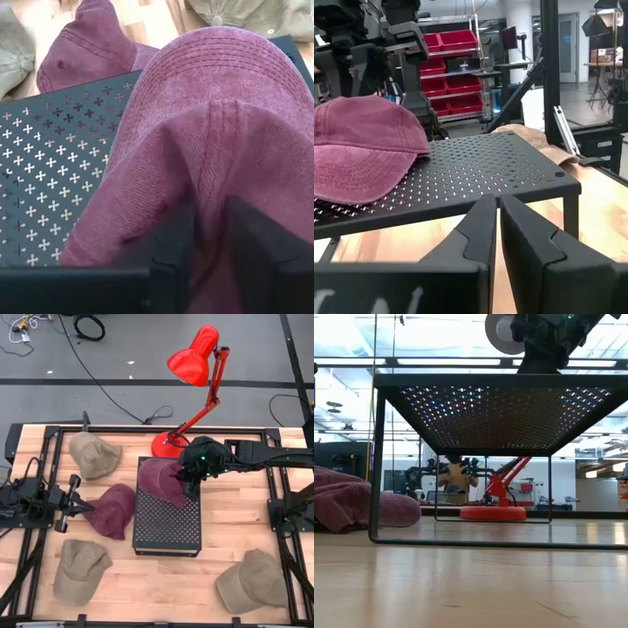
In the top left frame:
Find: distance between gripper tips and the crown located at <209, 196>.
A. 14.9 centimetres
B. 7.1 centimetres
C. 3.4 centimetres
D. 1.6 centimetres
D
